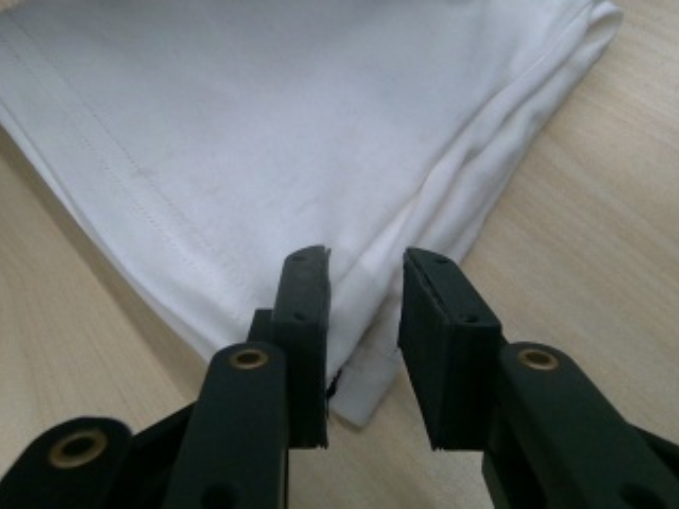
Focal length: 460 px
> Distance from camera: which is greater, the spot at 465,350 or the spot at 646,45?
That would be the spot at 646,45.
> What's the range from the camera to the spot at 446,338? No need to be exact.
Looks like 7 cm.
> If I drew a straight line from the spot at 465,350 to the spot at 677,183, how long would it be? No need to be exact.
roughly 12 cm
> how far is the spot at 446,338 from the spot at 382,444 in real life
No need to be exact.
Best guess: 5 cm.
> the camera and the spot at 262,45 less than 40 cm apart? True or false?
true
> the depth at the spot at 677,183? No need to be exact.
Roughly 15 cm.
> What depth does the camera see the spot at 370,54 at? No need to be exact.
It's 15 cm away.
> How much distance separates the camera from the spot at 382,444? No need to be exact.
Its depth is about 11 cm.
